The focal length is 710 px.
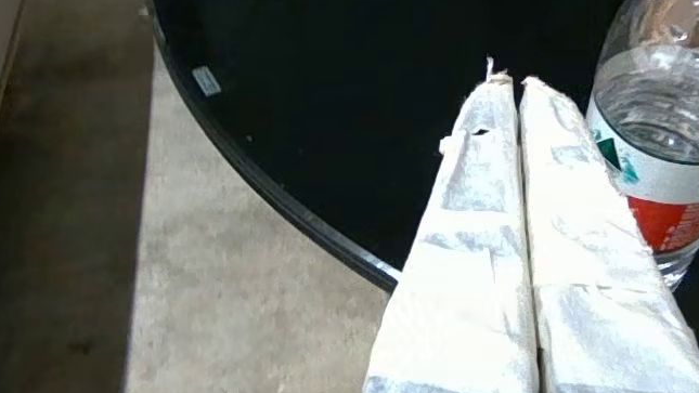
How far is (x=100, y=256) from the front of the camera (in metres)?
0.908

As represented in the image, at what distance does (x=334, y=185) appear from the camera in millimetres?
394

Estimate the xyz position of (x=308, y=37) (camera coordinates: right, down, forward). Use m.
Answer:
(-0.027, -0.108, 0.477)

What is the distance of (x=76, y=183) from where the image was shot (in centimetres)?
98.0

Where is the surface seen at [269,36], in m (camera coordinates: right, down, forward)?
(-0.053, -0.109, 0.478)

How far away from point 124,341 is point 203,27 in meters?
0.468

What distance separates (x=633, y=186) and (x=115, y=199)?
2.665 ft

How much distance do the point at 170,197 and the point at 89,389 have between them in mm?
256

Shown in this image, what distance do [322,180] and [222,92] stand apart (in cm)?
9.8

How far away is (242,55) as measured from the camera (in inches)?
18.36

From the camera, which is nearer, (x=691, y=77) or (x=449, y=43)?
(x=691, y=77)

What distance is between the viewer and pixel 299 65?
458 millimetres

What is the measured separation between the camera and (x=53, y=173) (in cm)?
99.3

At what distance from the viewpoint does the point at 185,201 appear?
95.1 cm

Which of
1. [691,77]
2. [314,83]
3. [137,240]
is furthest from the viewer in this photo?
[137,240]

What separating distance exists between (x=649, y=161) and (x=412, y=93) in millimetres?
214

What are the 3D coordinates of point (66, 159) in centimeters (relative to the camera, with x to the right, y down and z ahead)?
(-37.8, -5.3, 100.8)

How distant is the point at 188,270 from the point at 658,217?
70.2 centimetres

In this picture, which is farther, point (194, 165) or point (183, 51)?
point (194, 165)

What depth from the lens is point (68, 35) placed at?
117.0cm

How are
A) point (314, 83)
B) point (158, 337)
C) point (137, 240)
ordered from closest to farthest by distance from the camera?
point (314, 83) → point (158, 337) → point (137, 240)

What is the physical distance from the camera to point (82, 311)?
2.828 feet

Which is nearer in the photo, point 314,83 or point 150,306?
point 314,83
